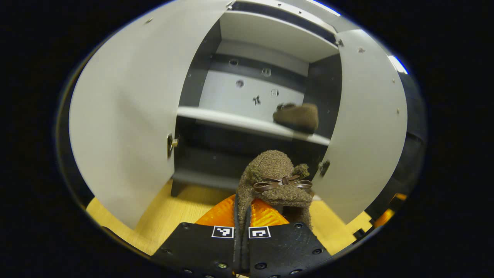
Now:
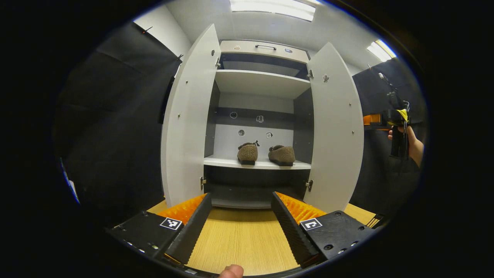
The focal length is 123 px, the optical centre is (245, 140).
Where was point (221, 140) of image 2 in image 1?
[212, 89]
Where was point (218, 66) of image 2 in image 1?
[229, 9]
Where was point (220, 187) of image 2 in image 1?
[200, 153]
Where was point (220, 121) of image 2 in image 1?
[214, 67]
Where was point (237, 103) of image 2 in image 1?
[240, 50]
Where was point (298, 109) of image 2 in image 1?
[315, 74]
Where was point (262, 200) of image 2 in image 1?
hidden
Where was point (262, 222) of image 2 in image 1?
hidden
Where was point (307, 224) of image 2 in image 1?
on the gripper
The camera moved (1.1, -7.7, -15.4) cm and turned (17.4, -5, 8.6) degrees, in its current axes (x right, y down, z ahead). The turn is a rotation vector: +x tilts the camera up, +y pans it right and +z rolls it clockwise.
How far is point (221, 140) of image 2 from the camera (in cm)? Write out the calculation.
Same point in image 1: (212, 89)
Lens distortion: too large to triangulate
Estimated depth ≈ 74.1 cm
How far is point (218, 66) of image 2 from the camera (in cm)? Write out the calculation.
Same point in image 1: (229, 9)
Lens distortion: too large to triangulate
Estimated depth ≈ 47.3 cm
